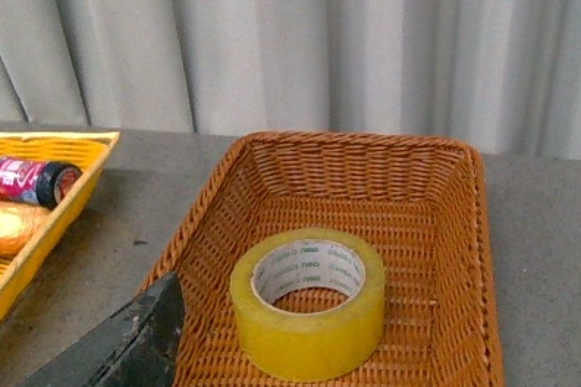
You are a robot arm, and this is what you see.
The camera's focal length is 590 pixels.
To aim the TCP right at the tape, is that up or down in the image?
down
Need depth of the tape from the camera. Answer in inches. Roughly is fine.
roughly 15 inches
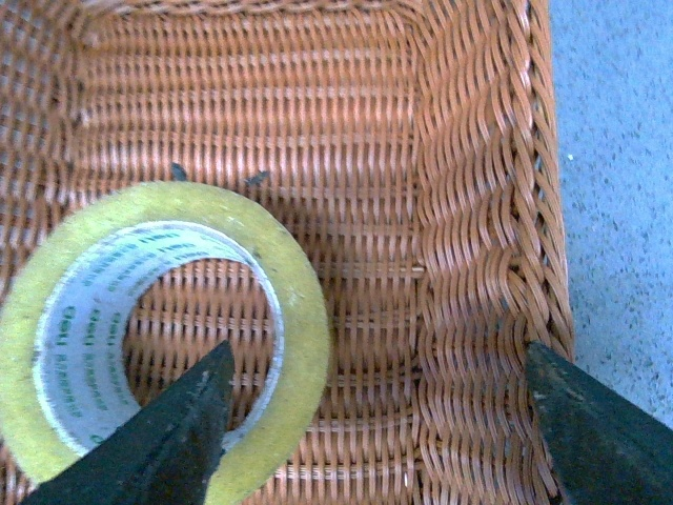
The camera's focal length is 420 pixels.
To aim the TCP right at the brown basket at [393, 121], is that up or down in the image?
up
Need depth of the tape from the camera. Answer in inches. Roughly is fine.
roughly 6 inches
